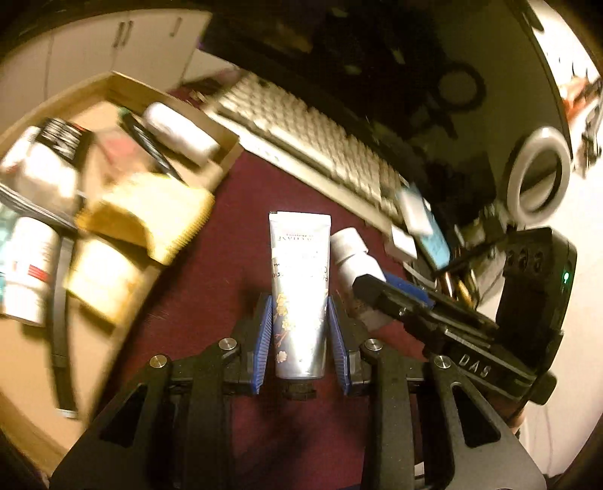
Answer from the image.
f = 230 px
1. Locate the silver tube in 3D relative to the camera. Output x, y, z in mm, where the axes are x right, y down, z forward.
(1, -6, 128)
